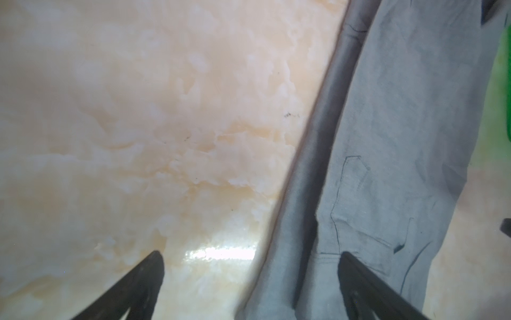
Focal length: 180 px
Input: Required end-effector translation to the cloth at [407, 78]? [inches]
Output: 7.8 in to the right, 2.9 in up, 6.9 in forward.
